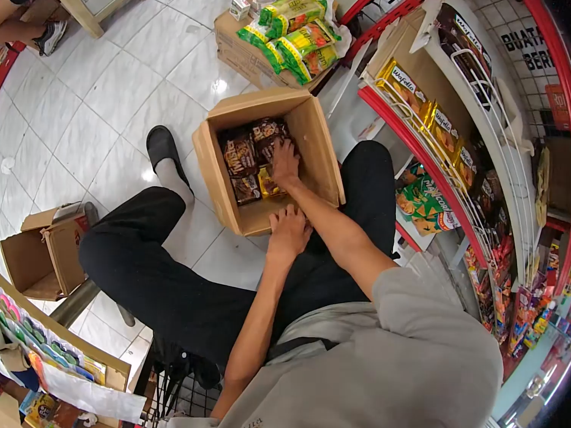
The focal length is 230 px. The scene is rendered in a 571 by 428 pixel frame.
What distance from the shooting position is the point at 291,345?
0.42 metres

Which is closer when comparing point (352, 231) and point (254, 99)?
point (352, 231)

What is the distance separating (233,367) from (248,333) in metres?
0.08

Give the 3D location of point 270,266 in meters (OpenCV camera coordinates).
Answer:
(-0.027, 0.099, 0.436)

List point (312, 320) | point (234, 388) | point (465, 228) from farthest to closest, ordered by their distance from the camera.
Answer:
point (465, 228), point (312, 320), point (234, 388)

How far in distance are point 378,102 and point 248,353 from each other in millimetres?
565

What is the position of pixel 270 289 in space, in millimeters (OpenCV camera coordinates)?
(-27, 144, 428)

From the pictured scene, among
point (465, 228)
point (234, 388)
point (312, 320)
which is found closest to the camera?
point (234, 388)

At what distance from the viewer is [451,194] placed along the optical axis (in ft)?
1.74

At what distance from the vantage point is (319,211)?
49.2 centimetres

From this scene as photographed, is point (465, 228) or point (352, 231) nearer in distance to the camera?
point (352, 231)

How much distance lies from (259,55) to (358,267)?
2.041 feet

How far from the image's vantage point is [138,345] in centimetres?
97.4

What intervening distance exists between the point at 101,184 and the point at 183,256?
49.9 cm

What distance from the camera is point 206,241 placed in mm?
934

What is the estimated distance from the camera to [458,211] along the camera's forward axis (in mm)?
563

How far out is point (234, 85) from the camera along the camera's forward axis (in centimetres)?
83.1

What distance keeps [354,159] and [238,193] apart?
1.409 ft

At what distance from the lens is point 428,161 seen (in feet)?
1.60

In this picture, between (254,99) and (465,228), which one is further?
(465,228)

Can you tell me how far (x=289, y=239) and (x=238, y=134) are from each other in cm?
41.5

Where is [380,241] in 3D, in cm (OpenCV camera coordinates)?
(23.3, 6.8, 53.7)

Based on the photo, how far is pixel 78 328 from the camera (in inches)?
33.85
